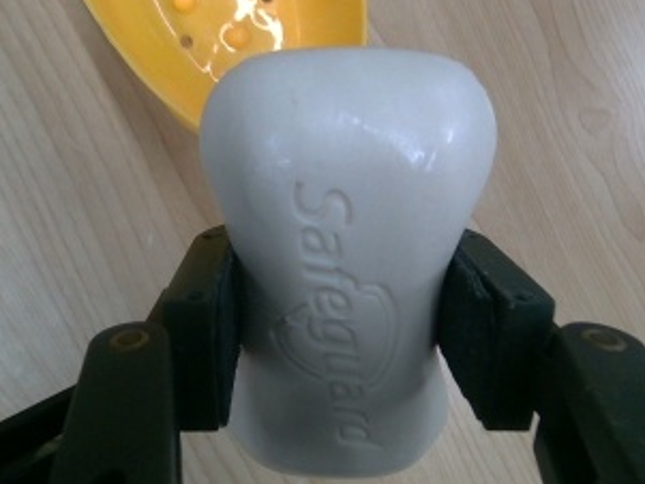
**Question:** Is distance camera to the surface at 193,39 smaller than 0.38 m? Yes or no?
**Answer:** yes

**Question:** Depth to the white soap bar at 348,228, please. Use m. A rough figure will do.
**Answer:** about 0.08 m

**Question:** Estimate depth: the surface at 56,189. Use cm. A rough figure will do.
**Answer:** about 17 cm

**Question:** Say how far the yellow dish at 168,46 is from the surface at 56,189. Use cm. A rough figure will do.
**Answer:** about 7 cm

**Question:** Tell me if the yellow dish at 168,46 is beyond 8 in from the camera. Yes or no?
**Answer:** no

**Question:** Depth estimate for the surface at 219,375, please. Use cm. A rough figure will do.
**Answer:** about 7 cm

